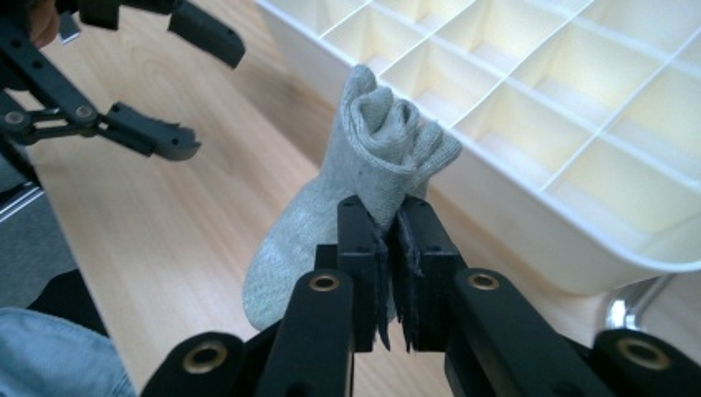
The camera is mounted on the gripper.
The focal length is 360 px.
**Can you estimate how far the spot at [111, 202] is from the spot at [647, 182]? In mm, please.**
348

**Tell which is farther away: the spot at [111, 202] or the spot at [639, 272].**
spot at [111, 202]

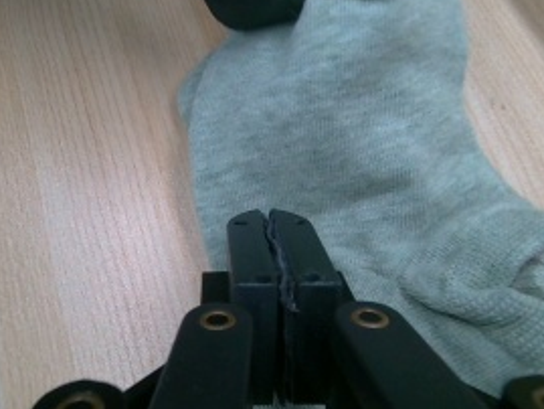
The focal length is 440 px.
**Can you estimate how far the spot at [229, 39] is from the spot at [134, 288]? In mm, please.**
76

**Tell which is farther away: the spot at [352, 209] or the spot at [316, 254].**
spot at [352, 209]

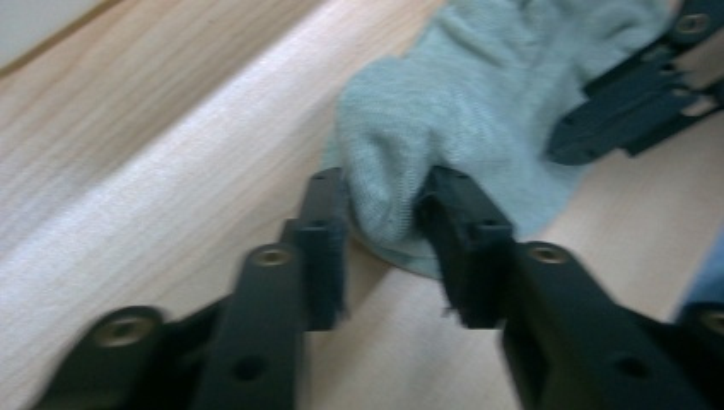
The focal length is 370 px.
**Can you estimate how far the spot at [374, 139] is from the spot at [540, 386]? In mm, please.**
68

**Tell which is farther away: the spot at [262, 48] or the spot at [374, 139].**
spot at [262, 48]

